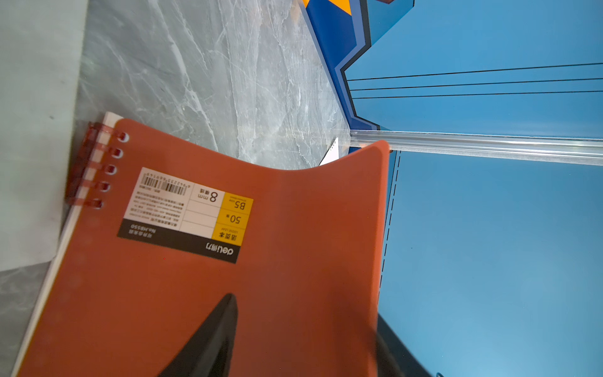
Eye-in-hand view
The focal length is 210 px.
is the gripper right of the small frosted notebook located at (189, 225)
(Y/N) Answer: Y
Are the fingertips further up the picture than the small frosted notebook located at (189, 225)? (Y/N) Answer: N.
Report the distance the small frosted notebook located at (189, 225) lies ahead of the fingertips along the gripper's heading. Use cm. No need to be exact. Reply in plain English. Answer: The forward offset of the small frosted notebook located at (189, 225) from the gripper's fingertips along the approach axis is 4 cm.
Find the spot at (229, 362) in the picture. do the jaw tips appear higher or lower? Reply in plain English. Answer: The jaw tips are higher in the picture.
